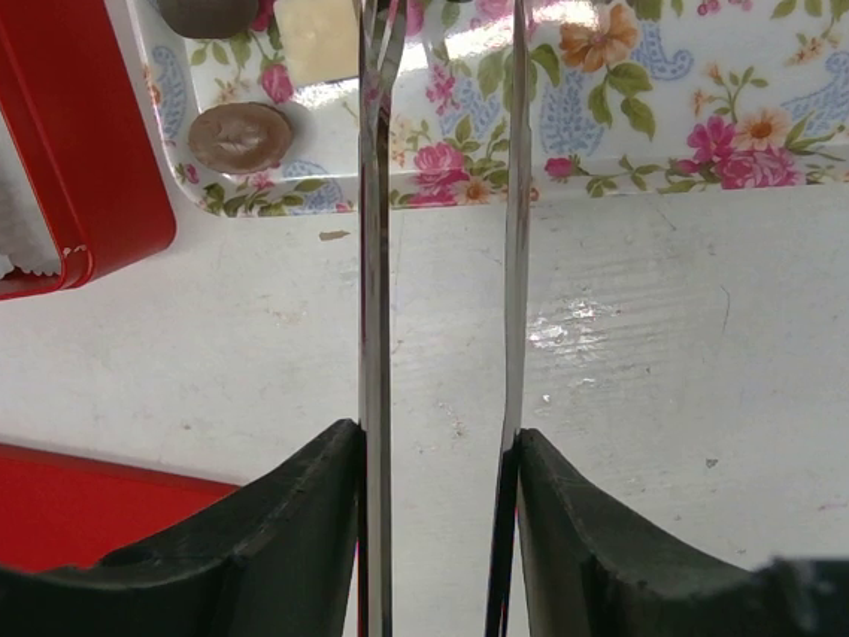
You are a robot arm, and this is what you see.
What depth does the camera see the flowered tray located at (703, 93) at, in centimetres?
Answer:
21.9 cm from the camera.
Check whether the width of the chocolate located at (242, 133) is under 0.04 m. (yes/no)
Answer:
Yes.
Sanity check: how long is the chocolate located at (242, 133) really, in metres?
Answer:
Looks like 0.037 m.
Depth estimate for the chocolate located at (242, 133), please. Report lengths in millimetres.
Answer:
I'd say 229 mm.
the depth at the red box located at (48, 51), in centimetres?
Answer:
Somewhere near 20.7 cm.
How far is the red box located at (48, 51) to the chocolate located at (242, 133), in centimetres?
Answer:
It comes to 6.3 cm.
